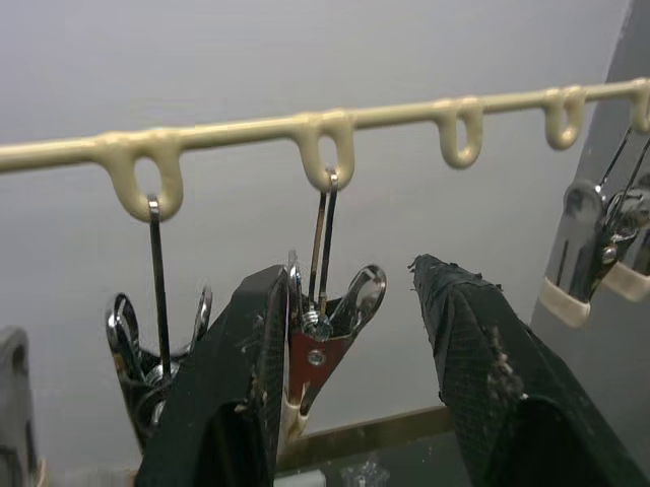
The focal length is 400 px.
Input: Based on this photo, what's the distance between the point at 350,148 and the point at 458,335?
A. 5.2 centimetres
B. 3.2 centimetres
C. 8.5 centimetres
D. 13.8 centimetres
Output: C. 8.5 centimetres
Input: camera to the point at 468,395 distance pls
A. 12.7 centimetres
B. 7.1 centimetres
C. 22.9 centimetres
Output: B. 7.1 centimetres
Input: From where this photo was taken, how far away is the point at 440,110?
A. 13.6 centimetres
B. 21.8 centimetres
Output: A. 13.6 centimetres
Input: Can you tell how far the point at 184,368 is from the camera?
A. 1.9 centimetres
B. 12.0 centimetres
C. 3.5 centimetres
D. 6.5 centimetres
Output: D. 6.5 centimetres
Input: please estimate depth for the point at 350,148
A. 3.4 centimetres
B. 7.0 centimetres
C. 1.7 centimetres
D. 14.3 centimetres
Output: D. 14.3 centimetres
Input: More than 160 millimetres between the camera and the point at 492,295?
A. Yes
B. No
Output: B. No
